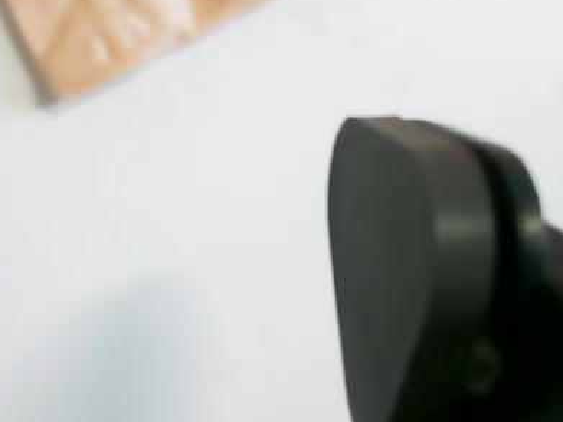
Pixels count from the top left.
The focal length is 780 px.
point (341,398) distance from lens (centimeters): 18
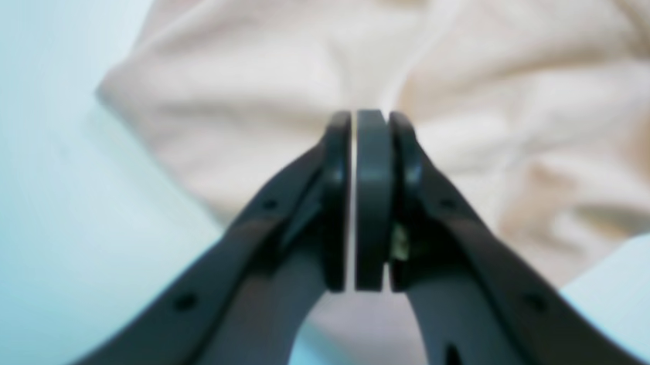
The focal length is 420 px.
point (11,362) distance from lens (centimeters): 27
